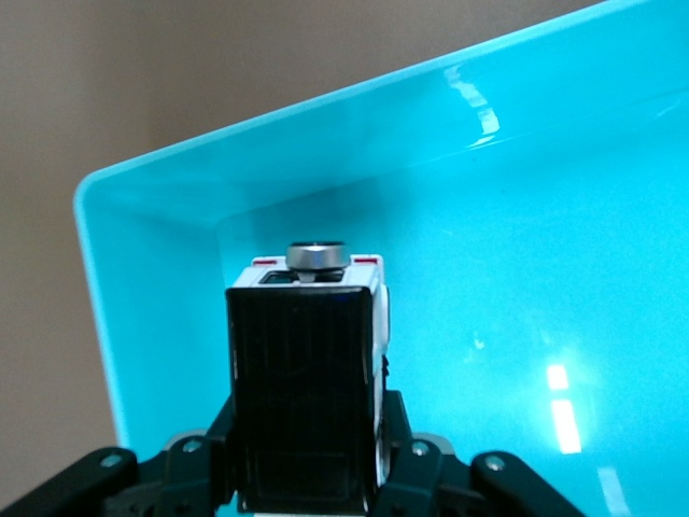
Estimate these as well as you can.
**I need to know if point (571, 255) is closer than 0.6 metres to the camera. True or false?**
True.

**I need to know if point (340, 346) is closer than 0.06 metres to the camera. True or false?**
False.

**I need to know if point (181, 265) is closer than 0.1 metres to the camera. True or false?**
False.

